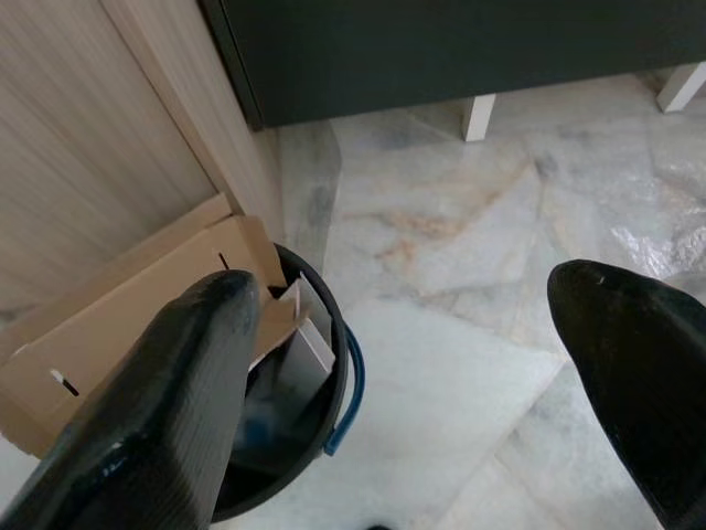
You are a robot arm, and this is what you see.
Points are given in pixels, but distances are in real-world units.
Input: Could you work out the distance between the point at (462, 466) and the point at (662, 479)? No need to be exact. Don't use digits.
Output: sixty-five centimetres
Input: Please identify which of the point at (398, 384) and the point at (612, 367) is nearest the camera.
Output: the point at (612, 367)
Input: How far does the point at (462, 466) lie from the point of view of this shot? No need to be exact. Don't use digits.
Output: sixty-five centimetres
